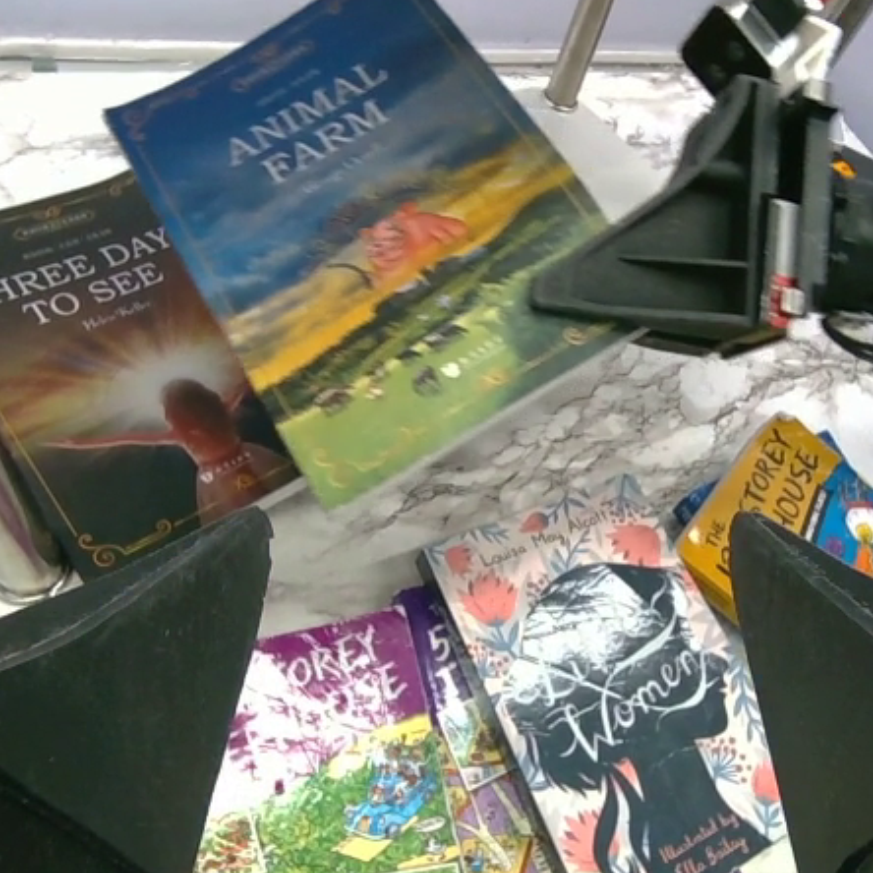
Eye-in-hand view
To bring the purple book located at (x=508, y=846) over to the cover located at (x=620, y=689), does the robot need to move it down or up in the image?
Up.
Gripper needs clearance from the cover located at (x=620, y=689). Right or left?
Left.
